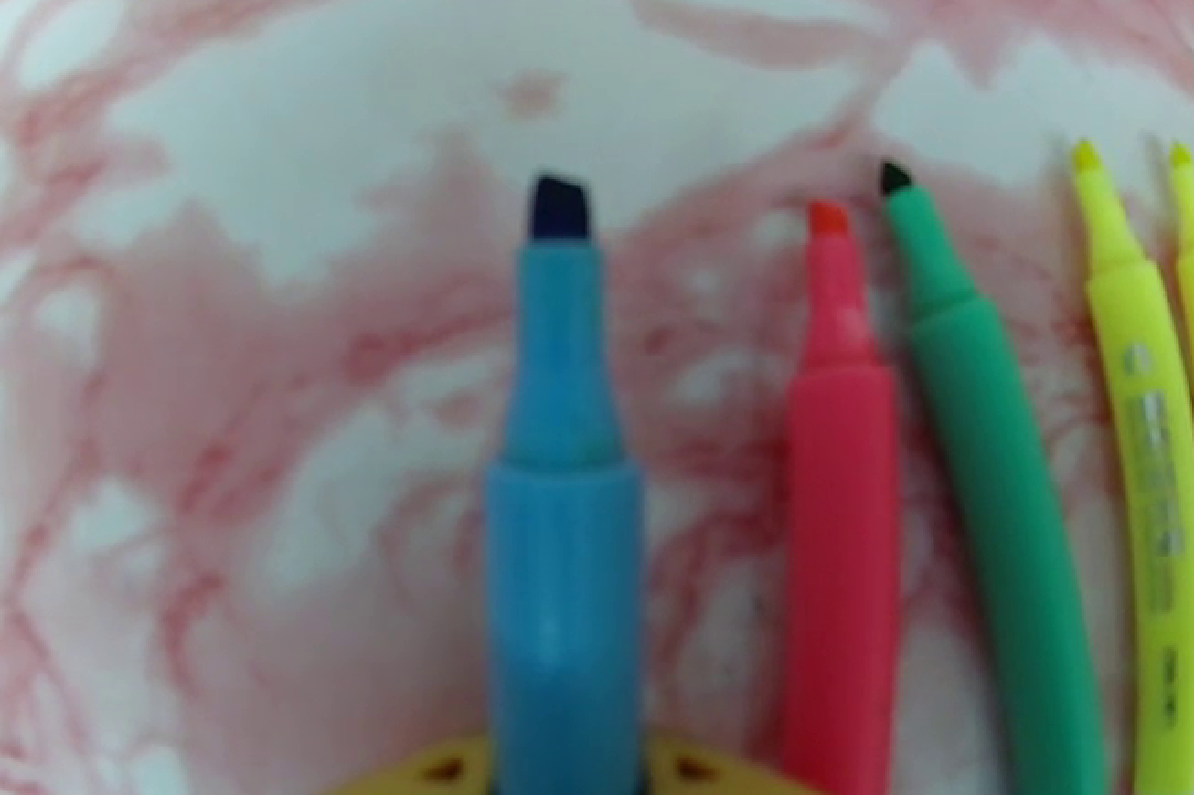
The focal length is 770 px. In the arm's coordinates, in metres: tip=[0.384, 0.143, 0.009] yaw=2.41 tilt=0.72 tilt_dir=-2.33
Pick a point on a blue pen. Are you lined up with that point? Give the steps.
Blue pen: pixel (564, 488)
Spot straight below the gripper: (597, 775)
Offset right in the image ≈ -0.004 m
Offset up in the image ≈ 0.034 m
Image right, in the arm's axes = (cos(yaw), sin(yaw)) = (cos(2.41), sin(2.41)) = (-0.744, 0.668)
Image up, in the arm's axes = (-sin(yaw), cos(yaw)) = (-0.668, -0.744)
Move = offset right · image right + offset up · image up = -0.004 · (-0.744, 0.668) + 0.034 · (-0.668, -0.744) = (-0.020, -0.028) m
Goal = tip + move = (0.384, 0.143) + (-0.020, -0.028) = (0.364, 0.115) m
Length of the move = √((-0.020)² + (-0.028)²) = 0.034 m
Lined up (within 0.02 m)? 0.034 ≥ 0.02, so no
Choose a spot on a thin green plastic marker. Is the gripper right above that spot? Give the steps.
Thin green plastic marker: pixel (979, 408)
Spot straight below the gripper: (597, 775)
Offset right in the image ≈ 0.053 m
Offset up in the image ≈ 0.047 m
Image right, in the arm's axes = (cos(yaw), sin(yaw)) = (cos(2.41), sin(2.41)) = (-0.744, 0.668)
Image up, in the arm's axes = (-sin(yaw), cos(yaw)) = (-0.668, -0.744)
Move = offset right · image right + offset up · image up = 0.053 · (-0.744, 0.668) + 0.047 · (-0.668, -0.744) = (-0.071, 0.000) m
Goal = tip + move = (0.384, 0.143) + (-0.071, 0.000) = (0.313, 0.143) m
Length of the move = √((-0.071)² + 0.000²) = 0.071 m
Lined up (within 0.02 m)? 0.071 ≥ 0.02, so no
